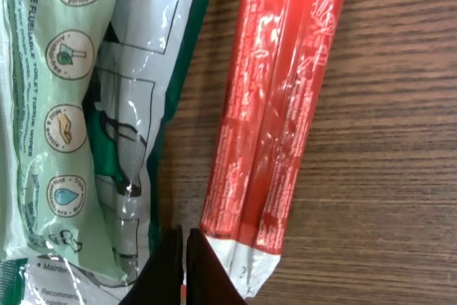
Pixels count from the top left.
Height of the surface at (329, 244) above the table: 0.0 cm
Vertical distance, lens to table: 10.9 cm
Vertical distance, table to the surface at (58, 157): 4.1 cm
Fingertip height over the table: 2.8 cm
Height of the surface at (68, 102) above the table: 3.8 cm
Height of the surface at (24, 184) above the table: 4.1 cm
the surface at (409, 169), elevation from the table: 0.0 cm
